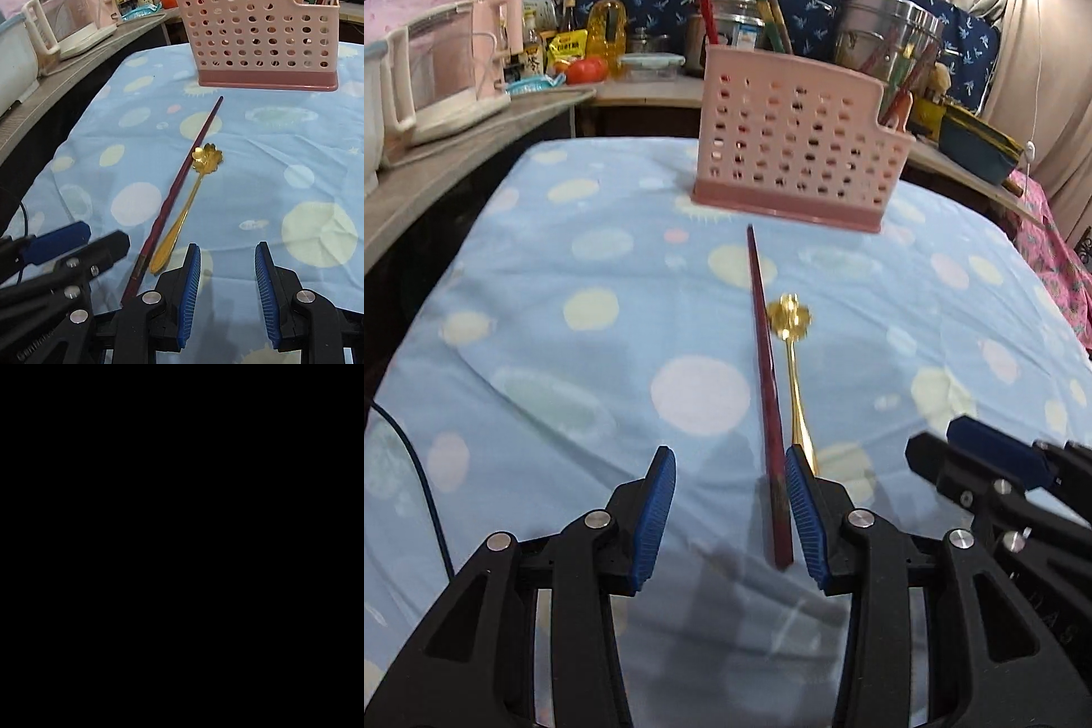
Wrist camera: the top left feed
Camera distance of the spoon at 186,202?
7.7 inches
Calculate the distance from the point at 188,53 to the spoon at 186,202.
13.6 inches
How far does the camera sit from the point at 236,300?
5.3 inches
